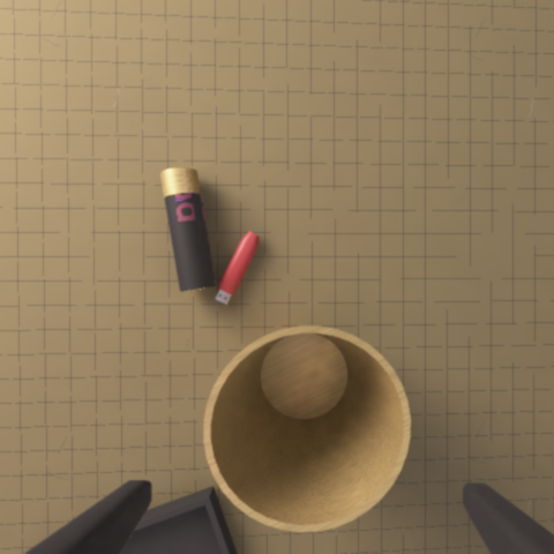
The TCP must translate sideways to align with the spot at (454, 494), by 9.4 cm right.
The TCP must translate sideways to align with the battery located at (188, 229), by 6.9 cm left.
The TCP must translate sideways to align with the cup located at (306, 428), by 0.3 cm left.
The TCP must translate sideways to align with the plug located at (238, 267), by 4.4 cm left.
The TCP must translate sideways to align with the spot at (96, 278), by 13.2 cm left.
